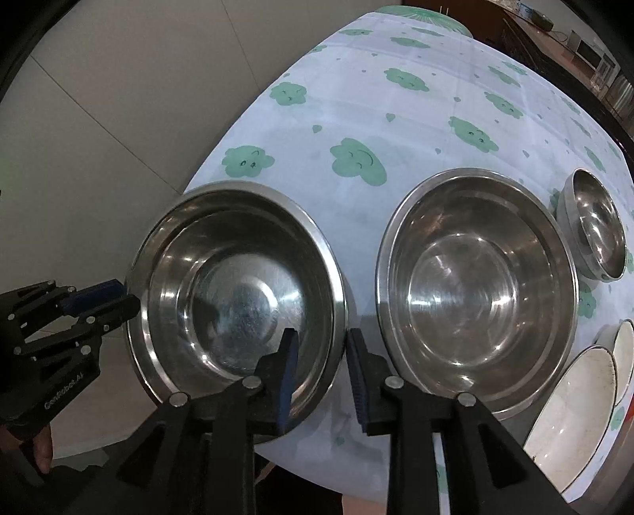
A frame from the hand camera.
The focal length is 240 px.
Operator: Along the viewing direction, how far away is the large steel bowl at column 237, row 285?
Robot: 176 mm
Operator: I want to know how far point column 149, row 239 is from the camera.
Robot: 149 mm
Operator: Is point column 387, row 469 located more distant from the camera compared to the table at column 416, row 118? True or false?
Robot: false
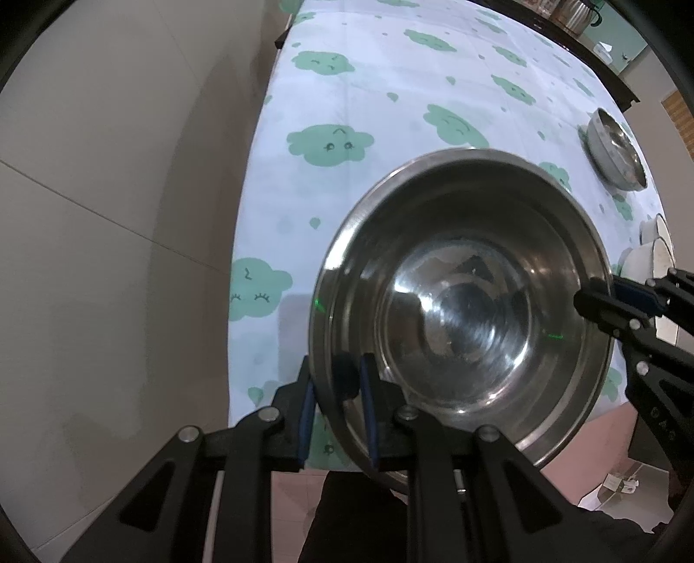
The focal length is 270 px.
Operator: Along the viewing direction, how far away is the tablecloth at column 369, row 108?
Robot: 190 mm
Operator: I want to know how far point column 535, row 122 is from the camera.
Robot: 197 mm
Operator: Is point column 381, row 409 located more distant from the camera compared to point column 431, row 138? True or false?
Robot: false
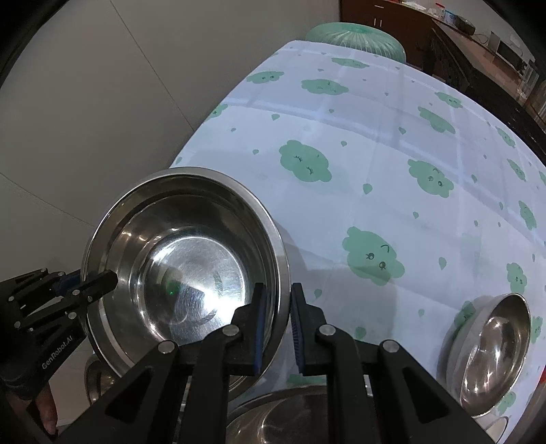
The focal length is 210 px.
Operator: Along the viewing direction, how far away is point column 362, row 93?
Robot: 244 mm
Operator: I want to know how far point column 445, row 273 is from the camera.
Robot: 161 mm
Operator: Is point column 452, row 253 located more distant from the camera compared to point column 256, row 344? True or false?
Robot: true
